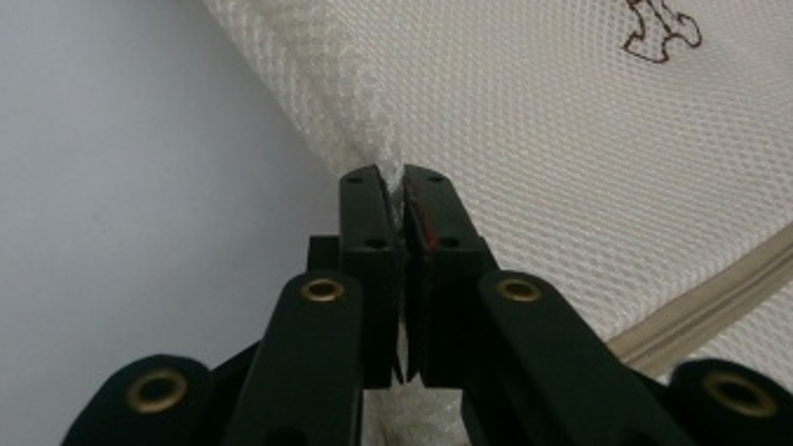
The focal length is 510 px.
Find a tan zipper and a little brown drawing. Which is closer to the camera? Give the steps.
Tan zipper: pixel (733, 287), depth ≈ 17.6 cm
Little brown drawing: pixel (627, 1), depth ≈ 22.2 cm
Depths: 17.6 < 22.2
Closer: tan zipper
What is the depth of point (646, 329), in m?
0.161
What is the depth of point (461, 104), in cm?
18.3
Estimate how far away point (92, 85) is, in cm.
17.4
